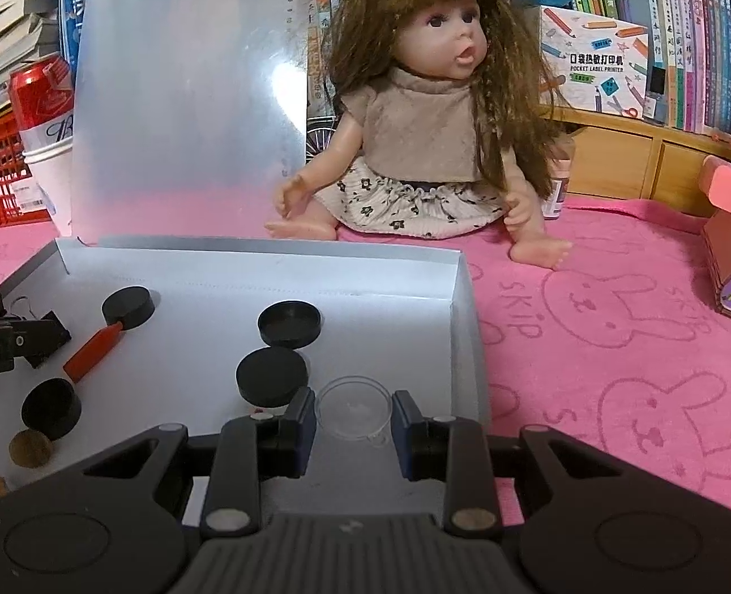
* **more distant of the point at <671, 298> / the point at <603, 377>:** the point at <671, 298>
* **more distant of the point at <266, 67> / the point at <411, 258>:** the point at <266, 67>
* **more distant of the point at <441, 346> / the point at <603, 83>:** the point at <603, 83>
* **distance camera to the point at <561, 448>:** 0.079 m
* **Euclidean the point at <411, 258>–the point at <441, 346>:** 0.055 m
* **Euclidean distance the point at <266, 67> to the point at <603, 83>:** 0.313 m
